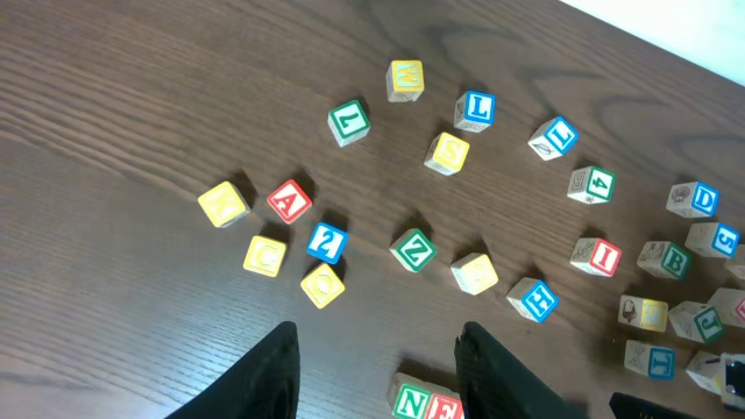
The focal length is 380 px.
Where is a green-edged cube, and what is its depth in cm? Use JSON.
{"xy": [347, 118], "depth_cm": 35.0}
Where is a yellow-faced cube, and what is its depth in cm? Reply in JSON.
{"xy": [224, 204], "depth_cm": 32.6}
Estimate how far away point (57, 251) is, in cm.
33.0
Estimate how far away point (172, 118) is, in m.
0.354
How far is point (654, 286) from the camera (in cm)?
42.4
